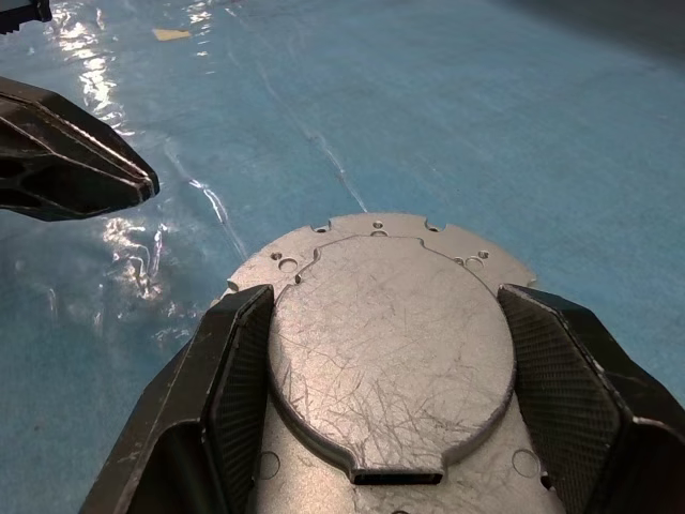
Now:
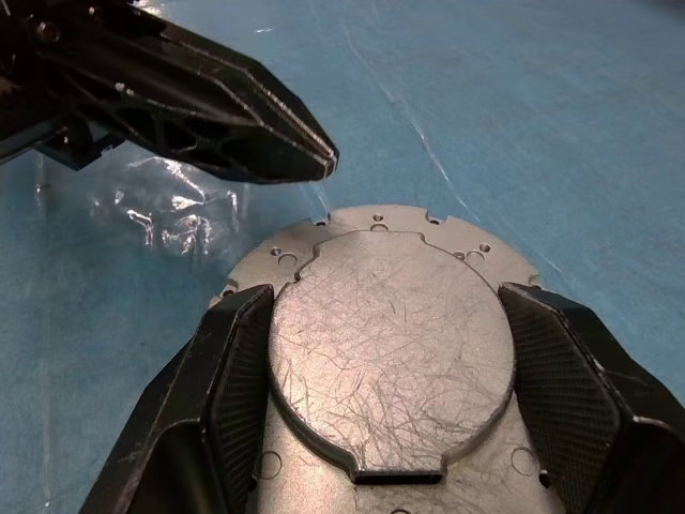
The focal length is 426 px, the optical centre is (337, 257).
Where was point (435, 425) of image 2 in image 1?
moved
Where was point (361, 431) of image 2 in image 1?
moved
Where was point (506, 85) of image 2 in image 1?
[421, 110]
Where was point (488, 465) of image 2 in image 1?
moved
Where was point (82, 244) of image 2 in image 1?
out of view
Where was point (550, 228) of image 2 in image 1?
hidden
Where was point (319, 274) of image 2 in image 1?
moved
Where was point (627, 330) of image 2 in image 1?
hidden
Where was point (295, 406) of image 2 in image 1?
moved
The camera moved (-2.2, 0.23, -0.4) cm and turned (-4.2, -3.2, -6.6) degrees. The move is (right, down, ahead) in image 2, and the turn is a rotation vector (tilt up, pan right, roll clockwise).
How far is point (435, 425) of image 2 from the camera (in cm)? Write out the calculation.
In image 1: it moved, so can't triangulate
Depth by eye ≈ 7.8 cm
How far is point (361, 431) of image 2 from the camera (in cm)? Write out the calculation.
In image 1: it moved, so can't triangulate
Depth by eye ≈ 7.7 cm
